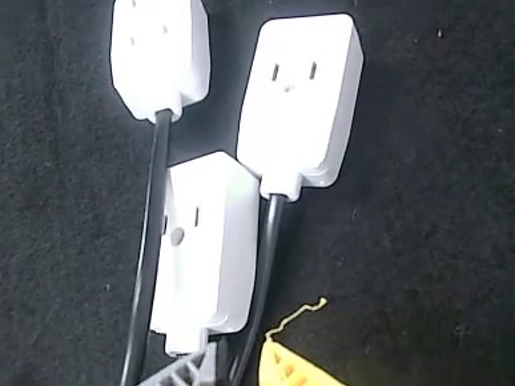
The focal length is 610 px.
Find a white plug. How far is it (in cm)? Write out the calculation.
Pixel: (161, 39)
Edges: (111, 52), (208, 43)
Size in the image = √((208 - 111)² + (52 - 43)²) = 97 px
Physical size ≈ 3.2 cm
Depth = focal length × physical size / size in the image = 610 × 3.2 / 97 = 20.1 cm
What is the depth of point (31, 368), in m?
0.192
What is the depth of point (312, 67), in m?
0.174
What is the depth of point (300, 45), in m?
0.178
